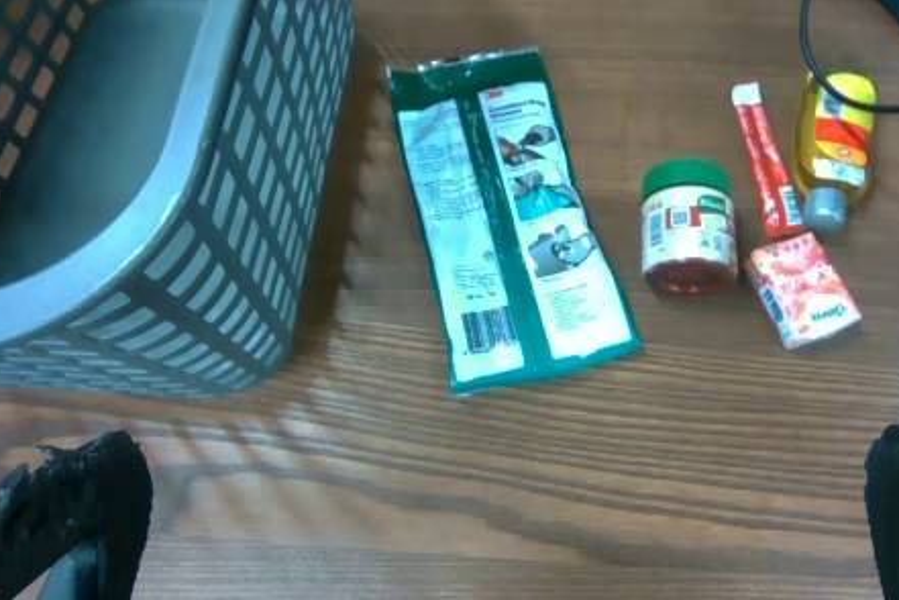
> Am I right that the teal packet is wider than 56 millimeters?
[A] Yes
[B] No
[A] Yes
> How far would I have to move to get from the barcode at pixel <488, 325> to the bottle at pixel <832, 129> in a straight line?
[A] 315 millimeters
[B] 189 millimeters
[A] 315 millimeters
